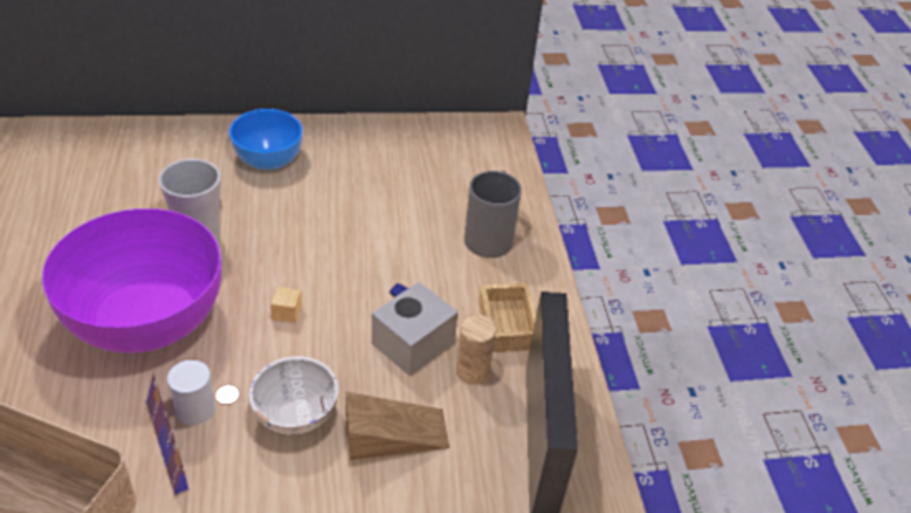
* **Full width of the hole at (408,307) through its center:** 3 cm
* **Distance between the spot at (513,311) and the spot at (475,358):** 14 cm
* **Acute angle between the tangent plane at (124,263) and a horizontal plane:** 49 deg
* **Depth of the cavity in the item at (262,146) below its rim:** 5 cm
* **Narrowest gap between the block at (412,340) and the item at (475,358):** 3 cm
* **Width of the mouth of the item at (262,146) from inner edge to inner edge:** 10 cm
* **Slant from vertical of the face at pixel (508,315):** 90 deg
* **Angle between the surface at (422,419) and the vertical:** 64 deg
